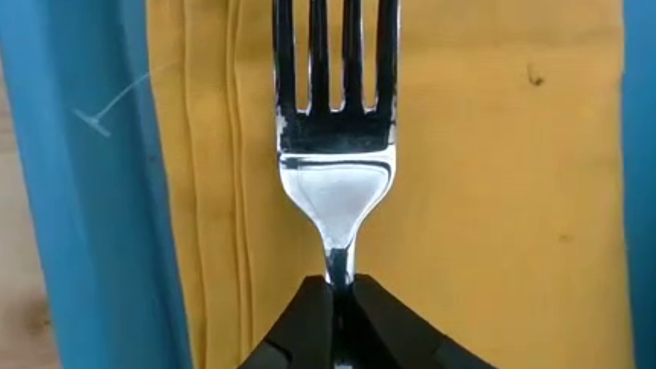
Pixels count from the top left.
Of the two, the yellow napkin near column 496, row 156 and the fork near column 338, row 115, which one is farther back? the yellow napkin
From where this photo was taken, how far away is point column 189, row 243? 10.3cm
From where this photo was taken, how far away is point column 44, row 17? 8.7cm
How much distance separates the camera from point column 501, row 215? 12.8cm
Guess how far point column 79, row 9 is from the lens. 9.4cm
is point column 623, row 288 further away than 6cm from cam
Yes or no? yes
